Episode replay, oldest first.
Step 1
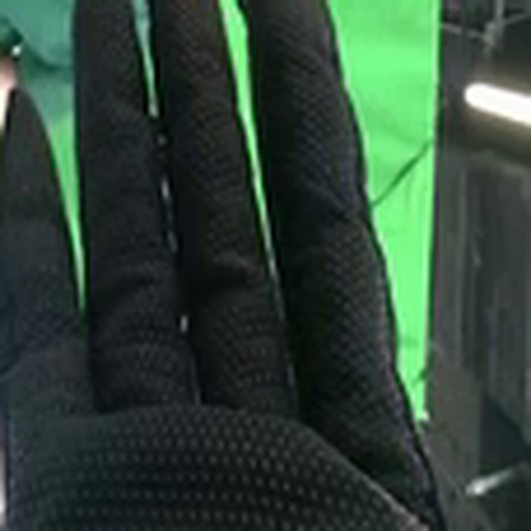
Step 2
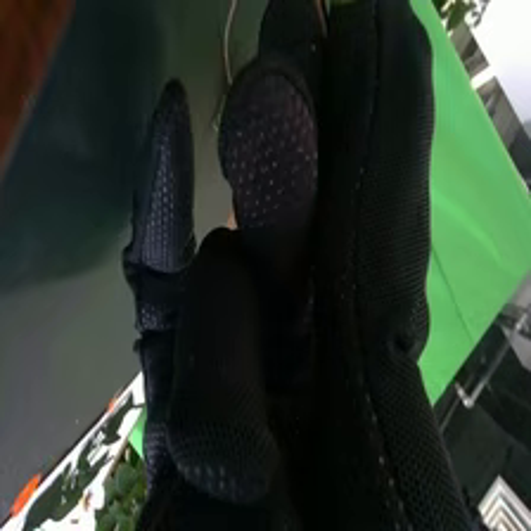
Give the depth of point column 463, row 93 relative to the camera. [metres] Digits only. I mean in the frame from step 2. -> 1.22
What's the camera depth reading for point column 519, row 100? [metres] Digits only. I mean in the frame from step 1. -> 2.45
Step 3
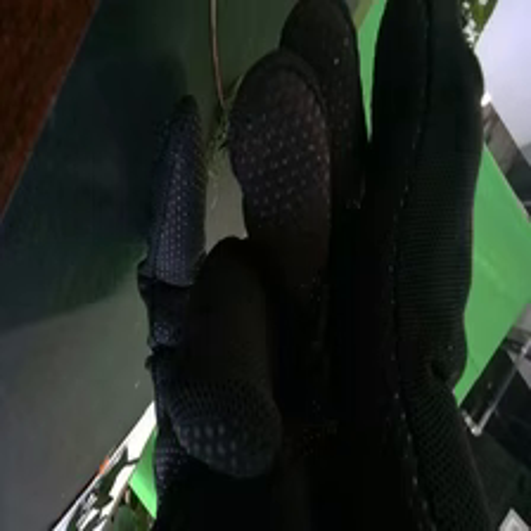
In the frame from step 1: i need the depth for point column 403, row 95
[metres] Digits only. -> 1.62
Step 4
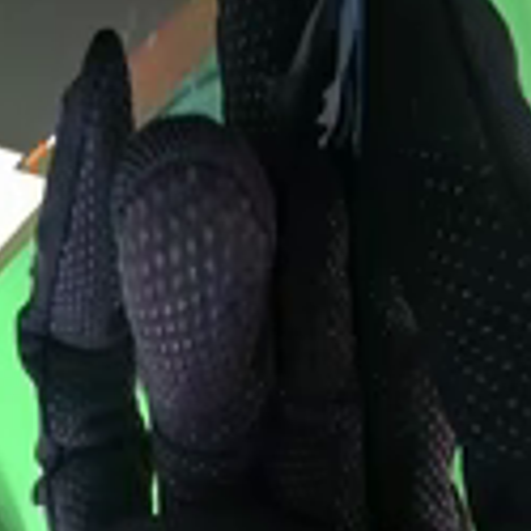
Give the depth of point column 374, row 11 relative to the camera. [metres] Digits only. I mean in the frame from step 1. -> 1.55
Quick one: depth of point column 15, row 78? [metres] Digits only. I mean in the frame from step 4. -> 0.16
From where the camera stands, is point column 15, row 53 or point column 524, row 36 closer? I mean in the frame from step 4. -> point column 15, row 53
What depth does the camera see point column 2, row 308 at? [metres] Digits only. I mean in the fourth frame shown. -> 1.21
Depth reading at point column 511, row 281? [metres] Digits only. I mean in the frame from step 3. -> 1.26
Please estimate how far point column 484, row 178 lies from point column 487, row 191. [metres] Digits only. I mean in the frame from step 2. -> 0.03
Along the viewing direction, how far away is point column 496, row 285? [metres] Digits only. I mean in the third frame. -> 1.27
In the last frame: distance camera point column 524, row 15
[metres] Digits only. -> 1.30
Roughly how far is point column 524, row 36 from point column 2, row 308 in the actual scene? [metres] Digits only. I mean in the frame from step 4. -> 1.43
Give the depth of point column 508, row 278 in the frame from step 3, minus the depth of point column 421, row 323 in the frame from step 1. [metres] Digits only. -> -0.53
